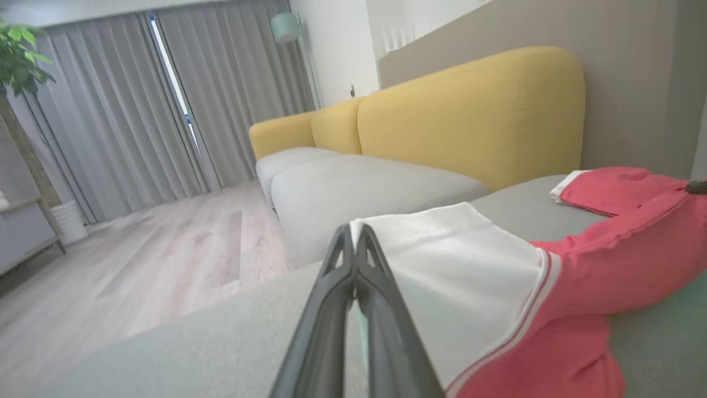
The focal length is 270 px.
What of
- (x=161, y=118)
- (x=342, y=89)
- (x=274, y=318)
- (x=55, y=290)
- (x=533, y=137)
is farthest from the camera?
(x=161, y=118)

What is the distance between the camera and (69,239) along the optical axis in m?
2.256

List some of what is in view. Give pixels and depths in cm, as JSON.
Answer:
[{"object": "yellow backrest", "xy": [469, 116], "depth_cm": 82.4}]

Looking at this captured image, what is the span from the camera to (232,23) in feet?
9.777

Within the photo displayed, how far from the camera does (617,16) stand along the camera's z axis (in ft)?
2.073

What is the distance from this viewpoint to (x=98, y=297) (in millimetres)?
1275

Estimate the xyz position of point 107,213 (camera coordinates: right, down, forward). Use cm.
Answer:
(-278.0, 3.0, 295.1)

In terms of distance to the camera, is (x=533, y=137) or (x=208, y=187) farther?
(x=208, y=187)

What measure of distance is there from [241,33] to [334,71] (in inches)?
56.10

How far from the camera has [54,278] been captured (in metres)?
1.615

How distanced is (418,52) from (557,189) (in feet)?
4.023

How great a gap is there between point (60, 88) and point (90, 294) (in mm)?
2653

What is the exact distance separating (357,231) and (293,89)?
3.692 metres

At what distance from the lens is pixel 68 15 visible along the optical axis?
2403mm

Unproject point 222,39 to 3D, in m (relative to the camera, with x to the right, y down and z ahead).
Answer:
(-1.485, -1.936, 2.983)

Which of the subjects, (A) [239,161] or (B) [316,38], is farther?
(A) [239,161]

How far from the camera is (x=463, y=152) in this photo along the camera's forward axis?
2.918 feet

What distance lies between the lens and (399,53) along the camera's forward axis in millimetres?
1562
